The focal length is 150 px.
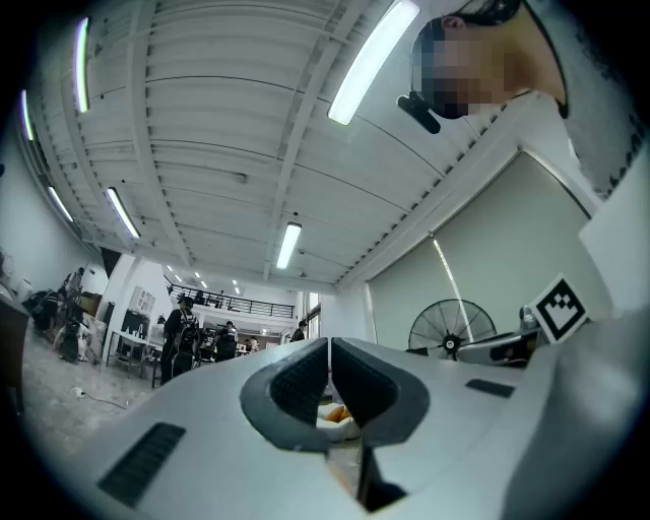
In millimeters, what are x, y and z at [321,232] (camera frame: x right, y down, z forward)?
(-111, -497, 2492)

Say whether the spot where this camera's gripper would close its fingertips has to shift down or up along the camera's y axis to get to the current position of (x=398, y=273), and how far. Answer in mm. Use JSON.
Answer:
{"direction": "down", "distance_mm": 159}

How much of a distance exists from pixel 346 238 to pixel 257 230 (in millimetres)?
1524

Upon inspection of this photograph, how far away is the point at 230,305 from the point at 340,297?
462.0 cm

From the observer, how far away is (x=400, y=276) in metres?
2.555

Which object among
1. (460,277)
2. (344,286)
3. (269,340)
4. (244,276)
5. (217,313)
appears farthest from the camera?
(269,340)

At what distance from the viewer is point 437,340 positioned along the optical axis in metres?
1.129

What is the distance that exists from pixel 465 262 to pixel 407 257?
1.003m

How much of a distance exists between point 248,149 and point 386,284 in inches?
118.61

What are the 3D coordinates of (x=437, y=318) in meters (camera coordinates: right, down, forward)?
(1.002, 0.520, 1.185)

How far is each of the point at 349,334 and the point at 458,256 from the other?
8.711 ft

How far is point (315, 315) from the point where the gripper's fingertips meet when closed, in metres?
6.433

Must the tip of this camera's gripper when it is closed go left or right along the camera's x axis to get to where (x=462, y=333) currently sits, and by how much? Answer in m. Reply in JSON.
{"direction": "right", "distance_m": 1.133}

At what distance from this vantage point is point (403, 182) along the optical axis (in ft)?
5.702

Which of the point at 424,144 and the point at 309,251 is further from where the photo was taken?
the point at 309,251

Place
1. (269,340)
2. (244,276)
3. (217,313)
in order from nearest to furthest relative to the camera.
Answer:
(244,276) < (217,313) < (269,340)

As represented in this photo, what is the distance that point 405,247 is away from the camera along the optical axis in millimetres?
2377

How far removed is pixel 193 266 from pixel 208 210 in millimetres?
1892

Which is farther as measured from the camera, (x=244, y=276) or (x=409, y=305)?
(x=244, y=276)

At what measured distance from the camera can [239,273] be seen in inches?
131.15

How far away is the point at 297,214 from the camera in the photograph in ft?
7.067

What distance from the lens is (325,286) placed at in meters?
4.141

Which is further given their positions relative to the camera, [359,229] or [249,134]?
[359,229]

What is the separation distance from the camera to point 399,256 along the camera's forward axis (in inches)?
99.64

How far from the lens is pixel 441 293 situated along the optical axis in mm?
1808

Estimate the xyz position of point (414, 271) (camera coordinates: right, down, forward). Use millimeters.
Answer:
(1414, 158, 2298)

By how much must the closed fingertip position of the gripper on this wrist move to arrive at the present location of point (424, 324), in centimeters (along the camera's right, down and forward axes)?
(90.8, 54.6, 115.3)
